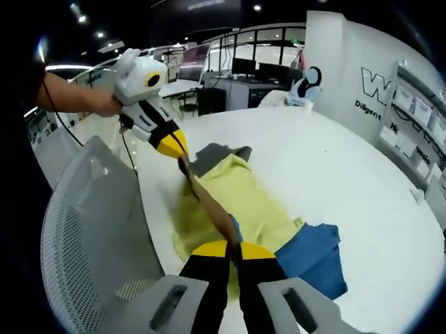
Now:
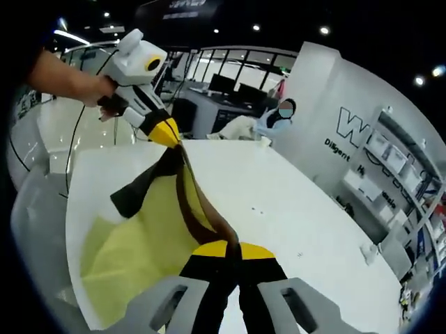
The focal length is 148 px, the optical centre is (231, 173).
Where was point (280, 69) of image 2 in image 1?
[292, 42]
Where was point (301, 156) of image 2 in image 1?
[336, 121]
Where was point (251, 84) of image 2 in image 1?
[270, 61]
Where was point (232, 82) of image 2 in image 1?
[252, 62]
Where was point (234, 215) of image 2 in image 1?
[315, 156]
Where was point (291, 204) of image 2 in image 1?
[350, 149]
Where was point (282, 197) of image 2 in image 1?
[341, 144]
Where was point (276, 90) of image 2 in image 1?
[297, 61]
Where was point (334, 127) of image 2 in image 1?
[360, 88]
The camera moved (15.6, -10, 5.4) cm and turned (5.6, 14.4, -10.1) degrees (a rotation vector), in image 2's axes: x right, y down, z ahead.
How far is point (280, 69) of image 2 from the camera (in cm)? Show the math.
Match in image 1: (292, 42)
Lens distortion: too large to triangulate
Estimated depth ≈ 280.9 cm
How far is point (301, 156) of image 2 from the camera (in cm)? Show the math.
Match in image 1: (336, 121)
Lens distortion: too large to triangulate
Estimated depth ≈ 243.6 cm
